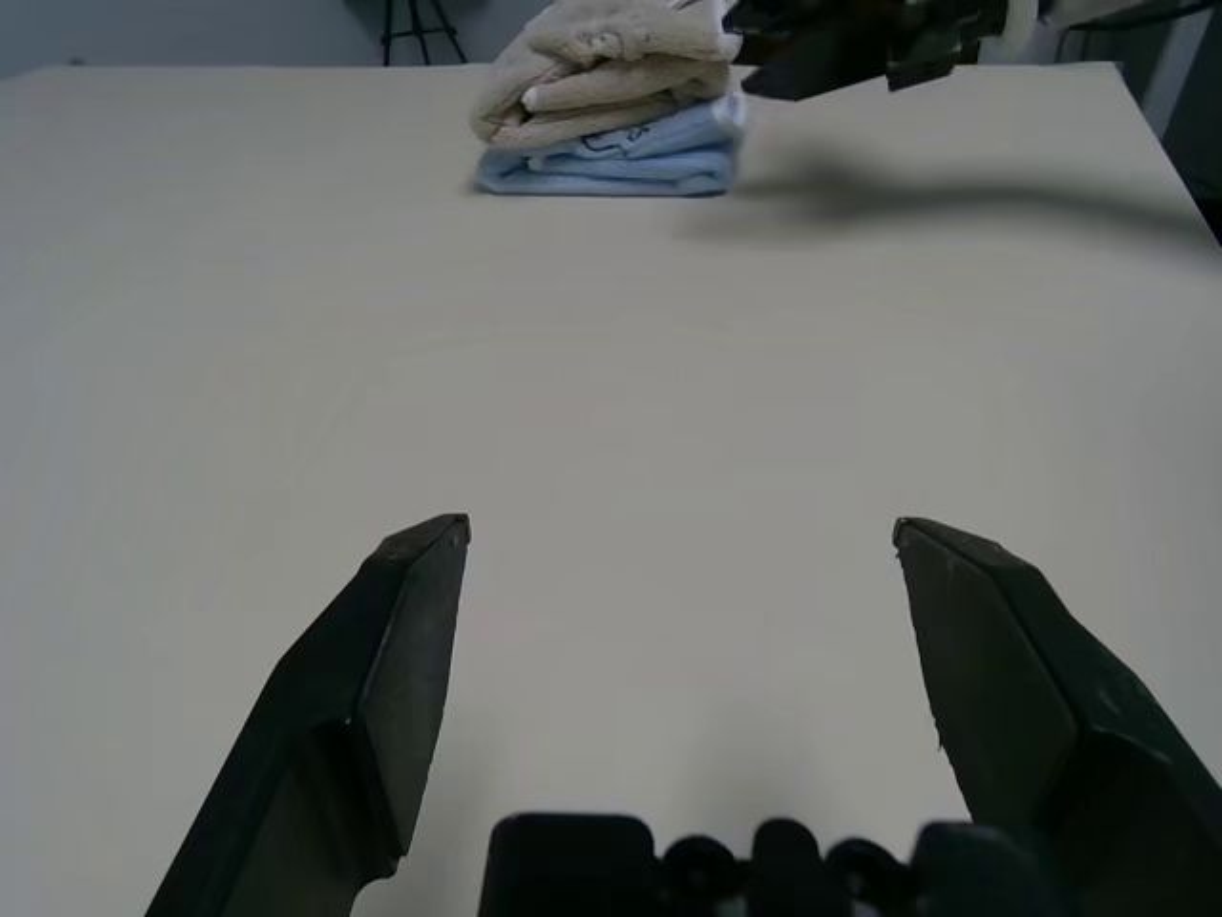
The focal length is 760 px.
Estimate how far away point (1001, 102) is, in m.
0.582
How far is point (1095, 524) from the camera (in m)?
0.244
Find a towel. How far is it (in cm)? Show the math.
Position in the image: (680, 153)
Edge pixels: (505, 194), (739, 140)
Apparent size = sqrt((739 - 505)^2 + (194 - 140)^2) = 240 px
True size: about 16.1 cm
Depth = focal length * true size / apparent size = 760 * 16.1 / 240 = 51.0 cm
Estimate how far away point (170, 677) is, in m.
0.223
